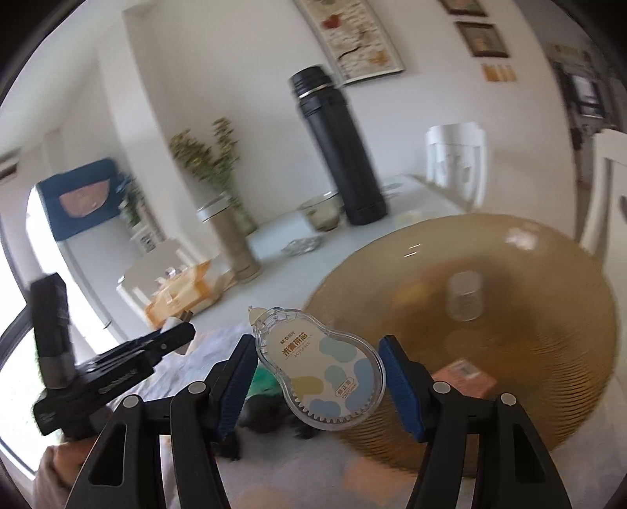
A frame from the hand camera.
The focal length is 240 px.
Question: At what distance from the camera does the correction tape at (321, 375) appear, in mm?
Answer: Roughly 101 mm.

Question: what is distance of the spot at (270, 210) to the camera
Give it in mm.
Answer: 1027 mm from the camera.

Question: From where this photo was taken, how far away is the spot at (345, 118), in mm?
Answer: About 425 mm from the camera.

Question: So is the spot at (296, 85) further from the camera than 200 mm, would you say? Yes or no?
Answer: yes

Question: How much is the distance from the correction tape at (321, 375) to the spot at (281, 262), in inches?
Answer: Straight line: 18.8 in.

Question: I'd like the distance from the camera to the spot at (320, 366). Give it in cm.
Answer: Roughly 10.3 cm from the viewpoint.

